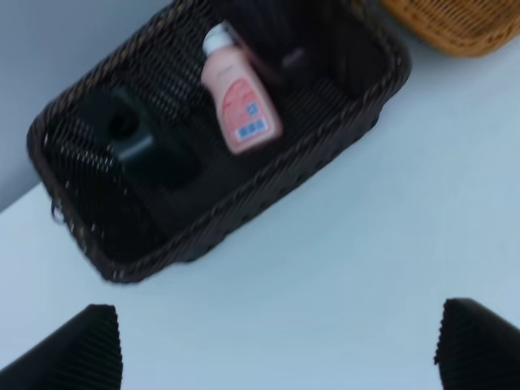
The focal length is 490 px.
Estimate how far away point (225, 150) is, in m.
0.487
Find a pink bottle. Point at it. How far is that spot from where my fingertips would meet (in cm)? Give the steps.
Where the fingertips would meet: pixel (277, 318), depth ≈ 12.4 cm
Pink bottle: pixel (240, 101), depth ≈ 43.7 cm
Ahead = object depth − fingertip depth = 43.7 − 12.4 = 31.3 cm
Right of the fingertips ≈ -2.4 cm
Down from the fingertips ≈ -11.6 cm
Distance = √(ahead² + right² + down²) = √(31.3² + (-2.4)² + (-11.6)²) = 33.5 cm
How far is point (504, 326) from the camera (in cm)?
10.2
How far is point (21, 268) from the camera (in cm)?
52.8
